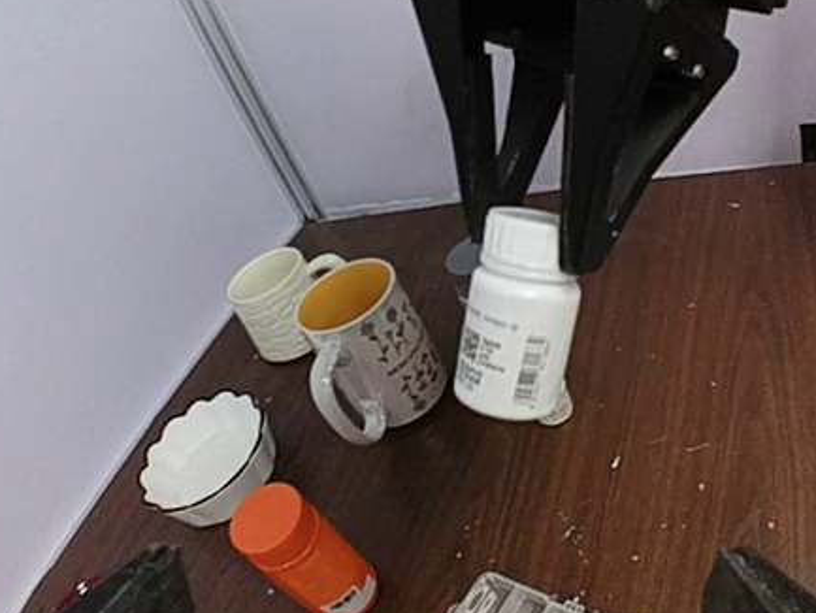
If the photo is trimmed a little at a time from the top, which of the white bottle located at (x=524, y=300) or the orange bottle located at (x=281, y=532) gets cut off first?
[a] the orange bottle
[b] the white bottle
[b] the white bottle
Would `dist(the white bottle located at (x=524, y=300)) < dist(the orange bottle located at (x=281, y=532))` evaluate to true, with dist measured from the camera?
[a] yes
[b] no
[a] yes
If a depth cutoff kept only the closer of the orange bottle located at (x=281, y=532) and the white bottle located at (x=524, y=300), would the orange bottle located at (x=281, y=532) be kept?
[a] yes
[b] no
[b] no
Which side of the orange bottle located at (x=281, y=532), left or right in the image, would need padding to protect it from a sideways knock against the white bottle located at (x=524, y=300)?
[a] left
[b] right
[b] right
Suppose a detector swapped the horizontal pixel positions of the white bottle located at (x=524, y=300) and the orange bottle located at (x=281, y=532), with x growing rightward. Would the x-value it gives the orange bottle located at (x=281, y=532) be too small or too large?
[a] too large
[b] too small
[a] too large
Reading the image from its top edge downward, does the orange bottle located at (x=281, y=532) come before the white bottle located at (x=524, y=300)?
[a] no
[b] yes
[a] no
